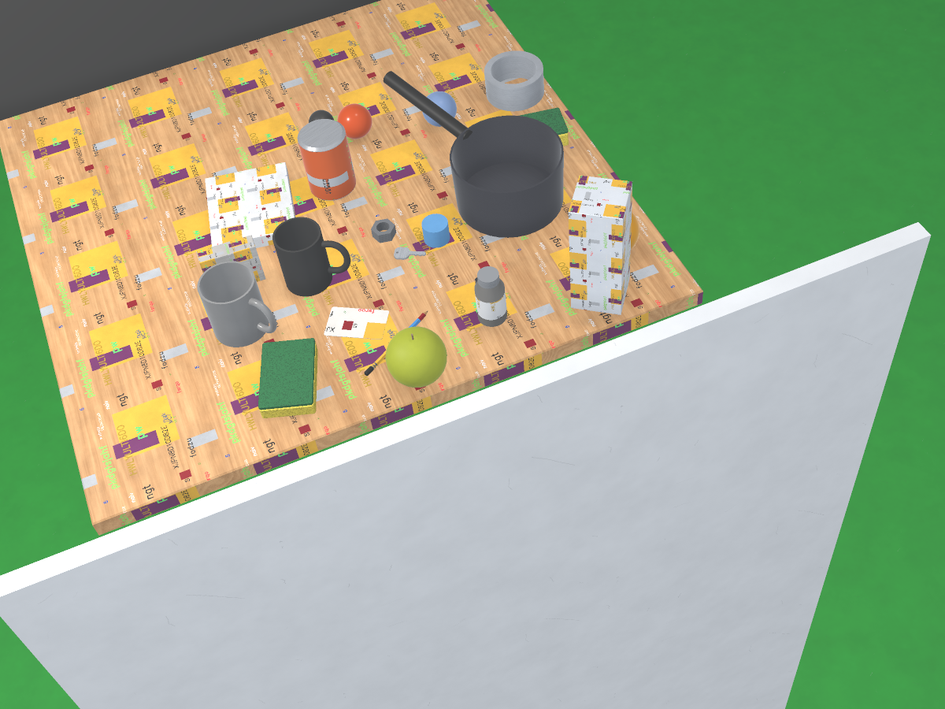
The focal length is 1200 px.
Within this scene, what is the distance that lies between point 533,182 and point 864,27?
1.907 m

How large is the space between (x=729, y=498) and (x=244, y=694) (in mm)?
585

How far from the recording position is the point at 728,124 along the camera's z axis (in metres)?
3.153

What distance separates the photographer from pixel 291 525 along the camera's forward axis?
1.077 metres

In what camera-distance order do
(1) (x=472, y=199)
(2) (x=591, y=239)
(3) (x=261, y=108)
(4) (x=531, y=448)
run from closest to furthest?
(4) (x=531, y=448) → (2) (x=591, y=239) → (1) (x=472, y=199) → (3) (x=261, y=108)

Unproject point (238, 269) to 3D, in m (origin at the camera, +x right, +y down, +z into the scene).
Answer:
(-0.332, -0.120, 1.696)

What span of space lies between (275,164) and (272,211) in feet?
0.353

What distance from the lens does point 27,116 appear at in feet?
6.826

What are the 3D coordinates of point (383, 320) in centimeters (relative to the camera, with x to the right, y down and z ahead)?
(-12.7, -4.9, 171.9)

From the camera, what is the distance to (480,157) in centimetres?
187.6

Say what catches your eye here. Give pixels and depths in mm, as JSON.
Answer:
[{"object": "pot", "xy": [499, 168], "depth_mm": 1893}, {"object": "mug", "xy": [309, 261], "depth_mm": 1710}]

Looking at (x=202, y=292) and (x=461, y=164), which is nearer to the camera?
(x=202, y=292)

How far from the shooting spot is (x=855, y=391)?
1317mm

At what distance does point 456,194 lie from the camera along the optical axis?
1.812 meters

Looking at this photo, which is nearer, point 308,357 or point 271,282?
point 308,357

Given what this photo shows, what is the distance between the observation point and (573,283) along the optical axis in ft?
5.451

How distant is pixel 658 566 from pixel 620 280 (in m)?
0.405

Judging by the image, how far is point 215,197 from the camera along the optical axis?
6.158ft
